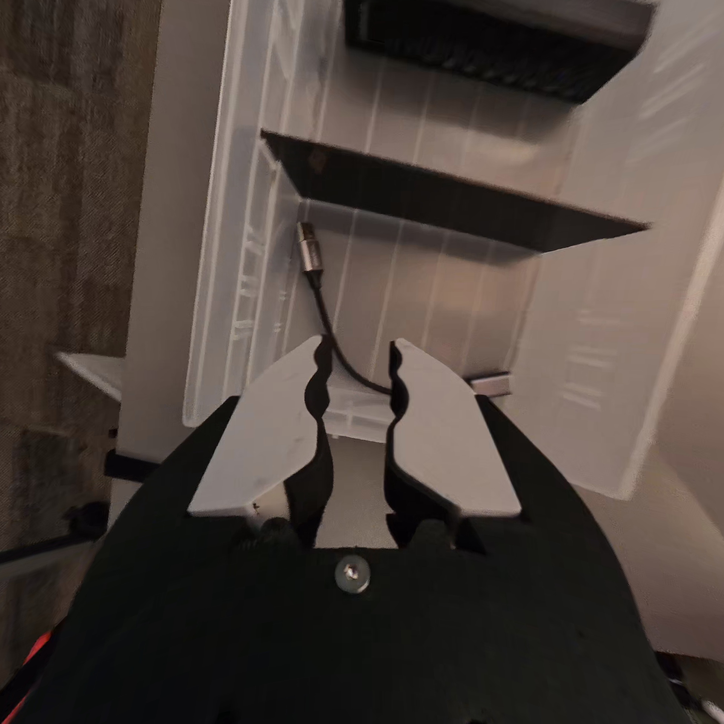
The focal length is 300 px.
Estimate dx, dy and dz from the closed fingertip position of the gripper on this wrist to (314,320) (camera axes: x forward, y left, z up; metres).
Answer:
(0.085, 0.036, 0.022)

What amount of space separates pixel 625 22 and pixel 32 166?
1.32m

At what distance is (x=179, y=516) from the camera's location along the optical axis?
0.06 m

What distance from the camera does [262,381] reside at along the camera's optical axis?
0.326 ft

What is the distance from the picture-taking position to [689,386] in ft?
0.82

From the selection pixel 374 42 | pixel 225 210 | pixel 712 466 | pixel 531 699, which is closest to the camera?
pixel 531 699

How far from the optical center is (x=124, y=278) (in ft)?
2.97

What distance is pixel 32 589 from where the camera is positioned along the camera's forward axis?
103.4 cm

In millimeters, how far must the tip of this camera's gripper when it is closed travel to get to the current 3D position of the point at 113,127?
1174

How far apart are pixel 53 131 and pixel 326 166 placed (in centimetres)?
120.3

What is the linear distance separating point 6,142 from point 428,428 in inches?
55.20

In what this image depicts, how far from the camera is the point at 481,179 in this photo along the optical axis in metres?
0.22

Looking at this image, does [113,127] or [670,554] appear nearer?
[670,554]

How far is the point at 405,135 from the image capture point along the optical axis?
0.21 m

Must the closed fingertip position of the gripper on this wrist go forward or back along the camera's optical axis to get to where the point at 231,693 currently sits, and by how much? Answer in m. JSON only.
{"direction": "back", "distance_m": 0.105}

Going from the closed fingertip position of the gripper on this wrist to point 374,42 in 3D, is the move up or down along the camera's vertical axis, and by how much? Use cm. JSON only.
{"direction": "up", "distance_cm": 19.1}

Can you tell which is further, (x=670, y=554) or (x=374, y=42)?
(x=670, y=554)

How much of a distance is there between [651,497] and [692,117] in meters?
0.28

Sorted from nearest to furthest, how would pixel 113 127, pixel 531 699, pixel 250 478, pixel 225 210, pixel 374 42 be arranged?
1. pixel 531 699
2. pixel 250 478
3. pixel 225 210
4. pixel 374 42
5. pixel 113 127

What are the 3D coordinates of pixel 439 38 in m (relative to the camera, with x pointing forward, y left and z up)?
(0.180, -0.046, 0.192)

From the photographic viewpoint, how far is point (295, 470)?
70 mm

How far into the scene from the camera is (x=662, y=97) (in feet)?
0.53

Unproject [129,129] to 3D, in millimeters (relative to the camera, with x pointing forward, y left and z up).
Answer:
(846, 646, 648)

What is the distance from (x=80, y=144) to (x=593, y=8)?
1.21 meters

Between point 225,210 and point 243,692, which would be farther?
point 225,210

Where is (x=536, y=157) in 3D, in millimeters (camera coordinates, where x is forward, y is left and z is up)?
(218, -125, 147)

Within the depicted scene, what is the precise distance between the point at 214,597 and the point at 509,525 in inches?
2.13
